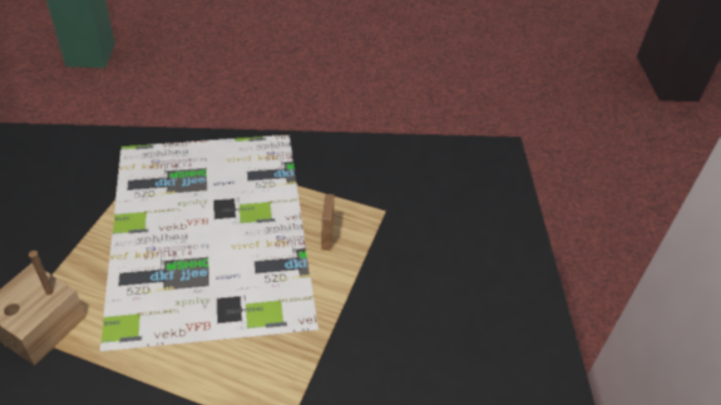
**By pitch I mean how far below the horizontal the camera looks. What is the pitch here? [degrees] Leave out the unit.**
46

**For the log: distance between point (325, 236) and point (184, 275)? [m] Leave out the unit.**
0.15

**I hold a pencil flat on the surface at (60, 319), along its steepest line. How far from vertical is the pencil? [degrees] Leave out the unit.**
0

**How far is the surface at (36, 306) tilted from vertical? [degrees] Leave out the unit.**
90

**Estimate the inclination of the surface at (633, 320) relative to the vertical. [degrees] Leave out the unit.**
0

